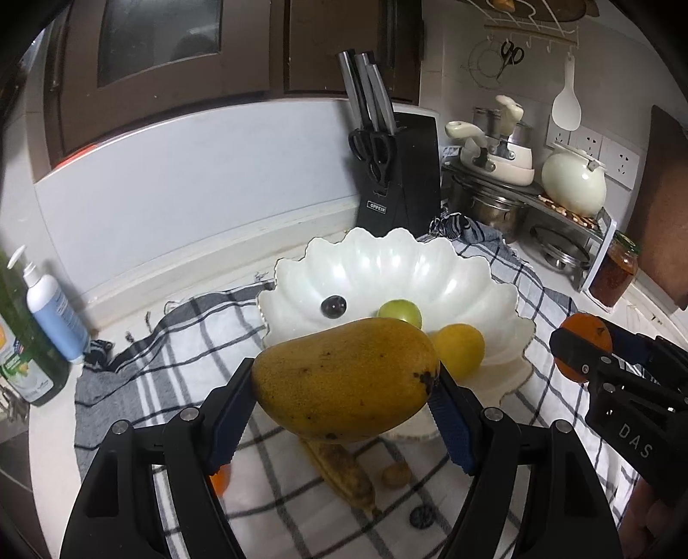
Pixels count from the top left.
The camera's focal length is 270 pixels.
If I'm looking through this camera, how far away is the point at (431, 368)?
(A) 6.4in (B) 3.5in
(B)
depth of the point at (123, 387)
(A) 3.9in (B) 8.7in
(B)
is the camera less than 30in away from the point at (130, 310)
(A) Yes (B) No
(A)
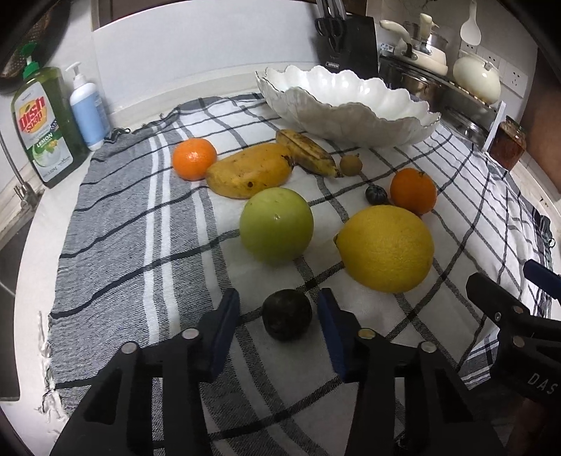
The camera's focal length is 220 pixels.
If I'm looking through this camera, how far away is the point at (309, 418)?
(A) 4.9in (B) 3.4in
(B)
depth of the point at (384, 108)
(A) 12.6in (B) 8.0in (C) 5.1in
(A)
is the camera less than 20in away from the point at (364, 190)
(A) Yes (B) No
(A)
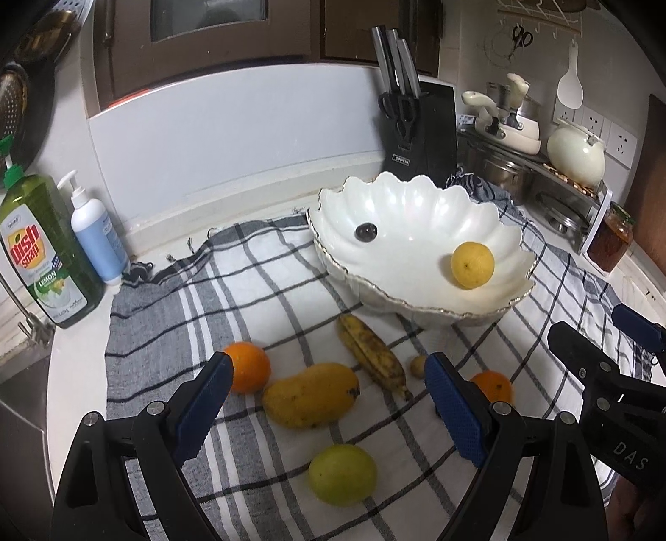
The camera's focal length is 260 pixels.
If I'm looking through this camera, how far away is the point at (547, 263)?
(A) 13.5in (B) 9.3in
(A)
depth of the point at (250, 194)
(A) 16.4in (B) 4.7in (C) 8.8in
(A)
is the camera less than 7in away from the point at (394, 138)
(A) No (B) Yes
(A)
